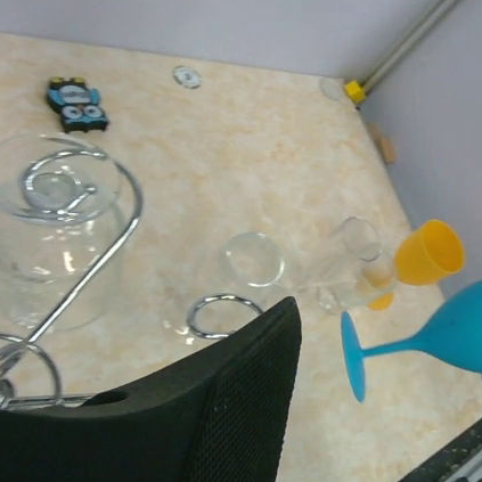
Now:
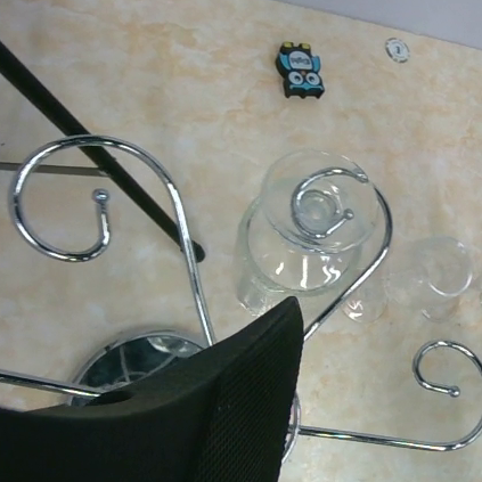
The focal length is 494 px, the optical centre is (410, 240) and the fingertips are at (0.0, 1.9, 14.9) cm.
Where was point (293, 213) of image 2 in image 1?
[24, 194]
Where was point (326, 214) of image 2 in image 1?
[66, 192]
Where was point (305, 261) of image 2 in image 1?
[67, 248]
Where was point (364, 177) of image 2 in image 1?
[101, 155]
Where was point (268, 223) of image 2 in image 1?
[4, 212]
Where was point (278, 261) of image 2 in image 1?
[37, 255]
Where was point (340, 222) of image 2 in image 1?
[81, 197]
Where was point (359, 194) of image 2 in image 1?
[97, 170]
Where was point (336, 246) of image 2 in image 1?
[79, 216]
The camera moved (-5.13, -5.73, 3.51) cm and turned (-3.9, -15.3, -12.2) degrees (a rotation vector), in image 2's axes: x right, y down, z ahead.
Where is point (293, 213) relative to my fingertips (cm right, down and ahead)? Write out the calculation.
Match in image 1: (24, 194)
Lens distortion: small
Corrected for the turn = (24, 194) rotated by (3.9, 15.3, 12.2) degrees = (218, 112)
Shift in y = 112 - 213 = -101 px
Pixels from centre = 112 - 240 = -128 px
Depth = (focal length * move down - pixels from centre * move ahead) / shift = (494 * (-5.73) - (-128) * 3.51) / (-101) = (-2830.62 - (-449.28)) / (-101) = -2381.34 / (-101) = 23.6 cm
Right of the camera = (x - centre x) * depth / focal length = (293 - 410) * 23.6 / 494 = -5.6 cm
Down from the camera = (y - centre y) * depth / focal length = (213 - 240) * 23.6 / 494 = -1.3 cm
Offset = (right, down, depth) - fingertips = (-5.6, -1.3, 23.6) - (0.0, 1.9, 14.9) = (-5.6, -3.2, 8.7) cm
Would closing now pinch that exact spot? no
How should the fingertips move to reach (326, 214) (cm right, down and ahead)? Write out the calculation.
Match in image 1: (66, 192)
Lens distortion: small
Corrected for the turn = (66, 192) rotated by (3.9, 15.3, 12.2) degrees = (249, 116)
Shift in y = 116 - 214 = -98 px
Pixels from centre = 116 - 240 = -124 px
Depth = (focal length * move down - pixels from centre * move ahead) / shift = (494 * (-5.73) - (-124) * 3.51) / (-98) = (-2830.62 - (-435.24)) / (-98) = -2395.38 / (-98) = 24.4 cm
Right of the camera = (x - centre x) * depth / focal length = (326 - 410) * 24.4 / 494 = -4.1 cm
Down from the camera = (y - centre y) * depth / focal length = (214 - 240) * 24.4 / 494 = -1.3 cm
Offset = (right, down, depth) - fingertips = (-4.1, -1.3, 24.4) - (0.0, 1.9, 14.9) = (-4.1, -3.2, 9.5) cm
Would closing now pinch that exact spot? no
